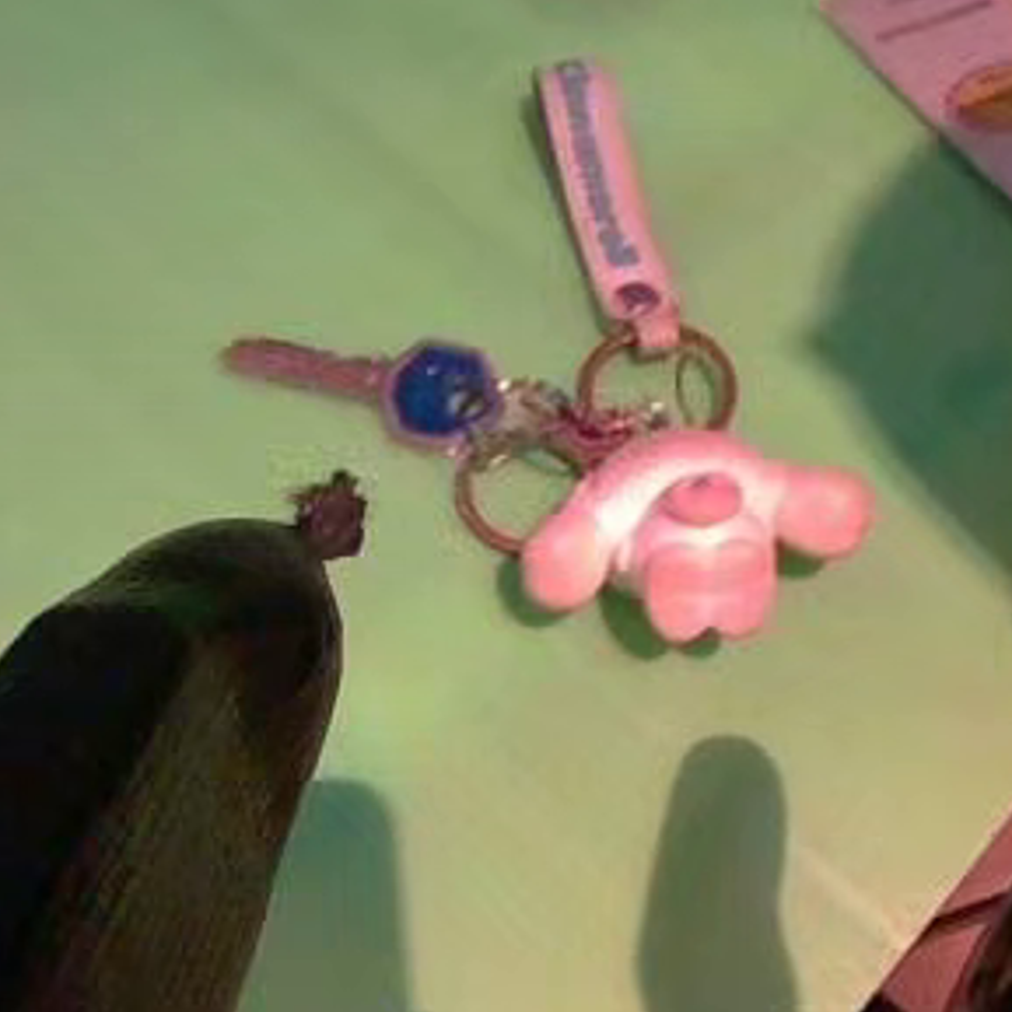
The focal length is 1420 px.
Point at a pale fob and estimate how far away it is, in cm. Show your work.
Pixel: (684, 513)
Edge pixels: (669, 638), (724, 435)
Span in the image = √((724 - 669)² + (638 - 435)²) = 210 px
Physical span ≈ 3.4 cm
Depth = focal length × physical span / span in the image = 1420 × 3.4 / 210 = 23.0 cm
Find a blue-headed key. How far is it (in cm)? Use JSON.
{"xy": [435, 390], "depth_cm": 25.6}
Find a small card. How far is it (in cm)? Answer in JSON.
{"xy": [950, 33], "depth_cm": 34.3}
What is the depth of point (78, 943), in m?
0.063
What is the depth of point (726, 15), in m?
0.334
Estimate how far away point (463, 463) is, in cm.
25.2
